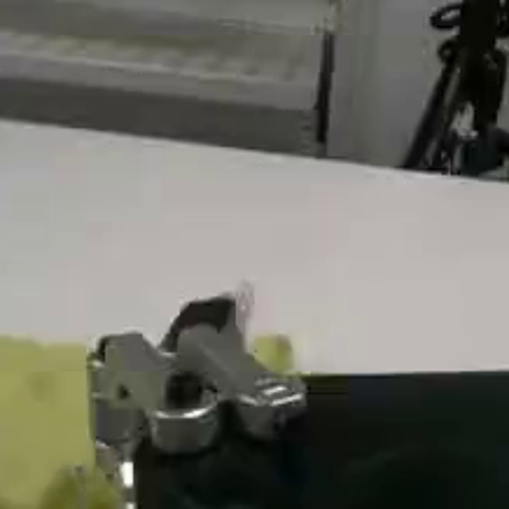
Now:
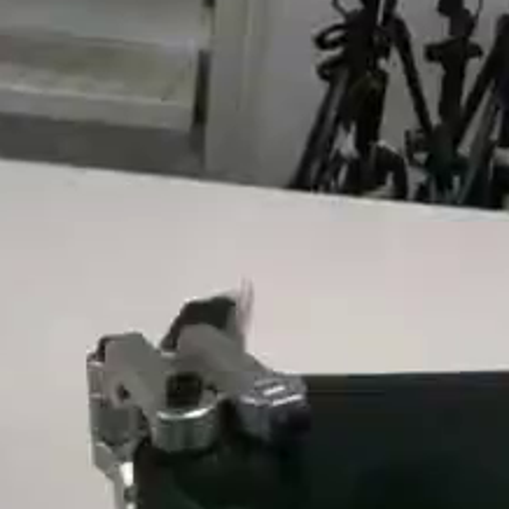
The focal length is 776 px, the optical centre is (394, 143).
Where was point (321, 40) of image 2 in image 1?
[436, 21]
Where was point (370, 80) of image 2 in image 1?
[488, 61]
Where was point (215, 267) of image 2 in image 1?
[361, 246]
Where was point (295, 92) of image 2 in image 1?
[409, 73]
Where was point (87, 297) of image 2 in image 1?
[244, 272]
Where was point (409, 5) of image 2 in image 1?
out of view
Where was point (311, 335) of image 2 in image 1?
[461, 316]
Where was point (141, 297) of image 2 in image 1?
[294, 273]
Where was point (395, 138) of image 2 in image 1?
out of view
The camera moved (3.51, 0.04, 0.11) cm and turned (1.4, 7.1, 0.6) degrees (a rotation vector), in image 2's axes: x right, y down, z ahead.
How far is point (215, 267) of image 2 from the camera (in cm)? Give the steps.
Same point in image 1: (361, 246)
Lens distortion: small
With the camera's turn undone = (361, 246) rotated by (-1.4, -7.1, -0.6) degrees = (265, 268)
Disparity in x = 265 - 215 = 50 px
Pixels from centre = 265 - 394 = -129 px
Depth = (focal length × move right - pixels from centre × move ahead) / disparity = (776 × 3.51 - (-129) × 0.11) / 50 = (2723.76 - (-14.19)) / 50 = 2737.95 / 50 = 54.8 cm
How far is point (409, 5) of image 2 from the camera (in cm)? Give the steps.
Same point in image 1: out of view, so can't triangulate
Depth ≈ 162.6 cm
